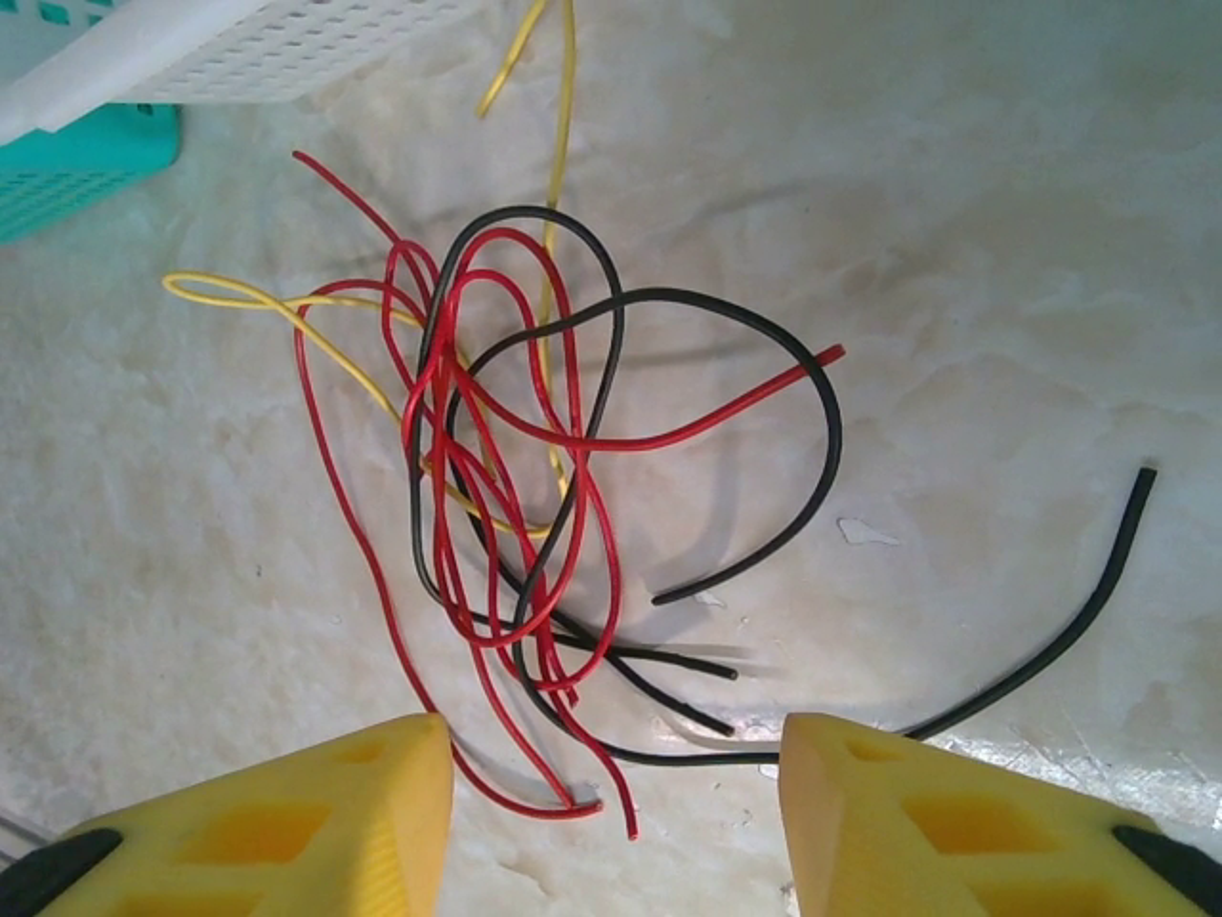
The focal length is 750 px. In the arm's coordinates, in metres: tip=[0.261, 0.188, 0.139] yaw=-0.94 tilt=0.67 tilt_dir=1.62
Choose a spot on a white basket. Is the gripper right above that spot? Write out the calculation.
White basket: pixel (73, 56)
Where the gripper would land: (880, 558)
Gap right in the picture ≈ -0.179 m
Gap up in the picture ≈ 0.131 m
Picture right, in the arm's axes = (cos(yaw), sin(yaw)) = (cos(-0.94), sin(-0.94)) = (0.590, -0.808)
Picture up, in the arm's axes = (-sin(yaw), cos(yaw)) = (0.808, 0.590)
Move = gap right * picture right + gap up * picture up = -0.179 * (0.590, -0.808) + 0.131 * (0.808, 0.590) = (0.000, 0.222) m
Target = tip + move = (0.261, 0.188) + (0.000, 0.222) = (0.261, 0.410) m
Length of the move = sqrt(0.000^2 + 0.222^2) = 0.222 m
Lined up (within 0.02 m)? 0.222 >= 0.02, so no
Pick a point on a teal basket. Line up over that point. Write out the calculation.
Teal basket: pixel (52, 172)
Where the gripper would land: (880, 558)
Gap right in the picture ≈ -0.318 m
Gap up in the picture ≈ 0.134 m
Picture right, in the arm's axes = (cos(yaw), sin(yaw)) = (cos(-0.94), sin(-0.94)) = (0.590, -0.808)
Picture up, in the arm's axes = (-sin(yaw), cos(yaw)) = (0.808, 0.590)
Move = gap right * picture right + gap up * picture up = -0.318 * (0.590, -0.808) + 0.134 * (0.808, 0.590) = (-0.079, 0.336) m
Target = tip + move = (0.261, 0.188) + (-0.079, 0.336) = (0.182, 0.524) m
Length of the move = sqrt((-0.079)^2 + 0.336^2) = 0.345 m
Lined up to begin with (within 0.02 m)? 0.345 >= 0.02, so no
